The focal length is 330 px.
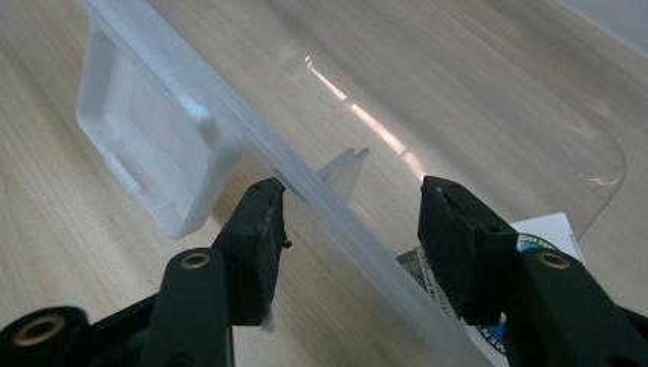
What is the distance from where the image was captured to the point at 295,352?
0.151m

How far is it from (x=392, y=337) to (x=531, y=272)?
0.107 m

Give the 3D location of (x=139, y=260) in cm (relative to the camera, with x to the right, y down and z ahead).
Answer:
(-9.0, 3.8, 16.2)

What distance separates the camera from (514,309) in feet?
0.226

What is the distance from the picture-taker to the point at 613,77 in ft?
0.699

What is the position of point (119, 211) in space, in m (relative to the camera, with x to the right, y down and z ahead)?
(-0.105, 0.015, 0.170)

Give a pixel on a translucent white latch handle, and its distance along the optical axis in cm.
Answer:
(144, 156), 11.7 cm

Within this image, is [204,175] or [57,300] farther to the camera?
[57,300]

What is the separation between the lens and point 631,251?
0.174 m

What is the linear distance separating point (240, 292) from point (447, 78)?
18.7 centimetres

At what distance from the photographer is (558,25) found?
0.226 meters

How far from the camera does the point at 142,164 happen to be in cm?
11.8

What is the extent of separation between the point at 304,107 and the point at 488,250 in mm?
146

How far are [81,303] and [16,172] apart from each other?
8.2 centimetres

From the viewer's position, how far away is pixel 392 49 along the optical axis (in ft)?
0.698

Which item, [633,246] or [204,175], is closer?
[204,175]

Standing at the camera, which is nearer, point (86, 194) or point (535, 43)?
point (86, 194)

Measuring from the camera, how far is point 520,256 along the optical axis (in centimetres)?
6.9
